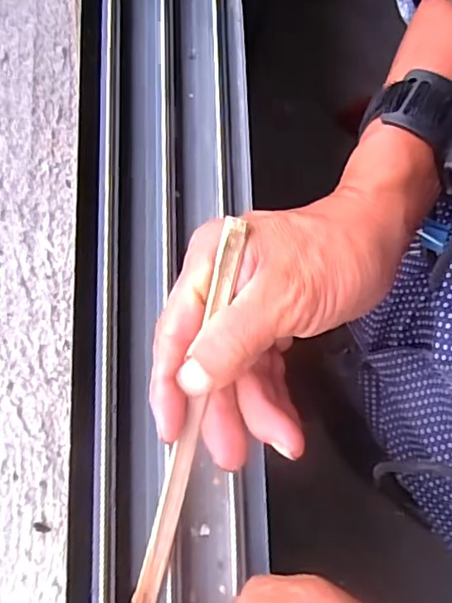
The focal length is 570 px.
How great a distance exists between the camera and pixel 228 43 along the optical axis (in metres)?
0.344

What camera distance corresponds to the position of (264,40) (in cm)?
144.1

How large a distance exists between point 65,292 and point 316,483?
1.231 ft

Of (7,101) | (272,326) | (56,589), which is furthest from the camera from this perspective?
(7,101)

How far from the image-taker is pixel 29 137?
35.3 cm

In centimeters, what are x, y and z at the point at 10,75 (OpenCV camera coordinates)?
(-13.8, -14.8, 35.9)

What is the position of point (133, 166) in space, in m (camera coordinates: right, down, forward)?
(-0.060, -0.091, 0.366)

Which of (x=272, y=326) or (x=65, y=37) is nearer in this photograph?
(x=272, y=326)

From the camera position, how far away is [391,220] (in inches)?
10.10

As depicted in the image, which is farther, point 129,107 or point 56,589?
point 129,107

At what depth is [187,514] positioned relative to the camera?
12.63 inches

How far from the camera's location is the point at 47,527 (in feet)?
1.062

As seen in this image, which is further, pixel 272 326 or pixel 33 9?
pixel 33 9

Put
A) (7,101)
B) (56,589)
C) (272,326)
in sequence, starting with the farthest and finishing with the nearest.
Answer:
(7,101), (56,589), (272,326)

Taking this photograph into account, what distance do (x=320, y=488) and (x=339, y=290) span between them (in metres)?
0.415

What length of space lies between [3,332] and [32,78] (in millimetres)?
162

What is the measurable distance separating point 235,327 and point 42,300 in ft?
0.497

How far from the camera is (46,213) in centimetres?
34.7

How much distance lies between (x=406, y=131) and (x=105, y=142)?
19.2 centimetres

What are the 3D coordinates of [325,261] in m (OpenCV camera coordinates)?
(0.043, -0.019, 0.239)

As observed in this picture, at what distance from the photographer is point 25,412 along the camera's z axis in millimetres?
331

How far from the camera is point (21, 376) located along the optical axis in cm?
33.3

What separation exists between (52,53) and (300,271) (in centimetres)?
24.3
